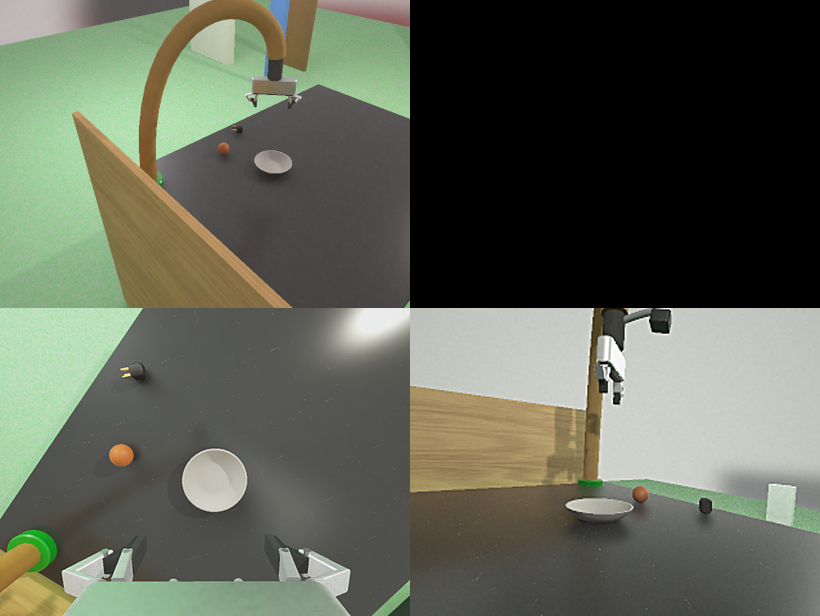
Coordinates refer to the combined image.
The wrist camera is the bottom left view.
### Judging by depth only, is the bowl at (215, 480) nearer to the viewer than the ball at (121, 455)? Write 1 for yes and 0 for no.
0

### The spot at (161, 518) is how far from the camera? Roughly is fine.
39 centimetres

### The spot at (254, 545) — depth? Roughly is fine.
40 centimetres

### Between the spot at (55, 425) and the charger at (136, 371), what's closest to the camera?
the charger at (136, 371)

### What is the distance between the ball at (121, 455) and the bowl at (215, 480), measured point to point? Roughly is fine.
19 centimetres

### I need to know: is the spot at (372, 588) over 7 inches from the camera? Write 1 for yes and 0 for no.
1

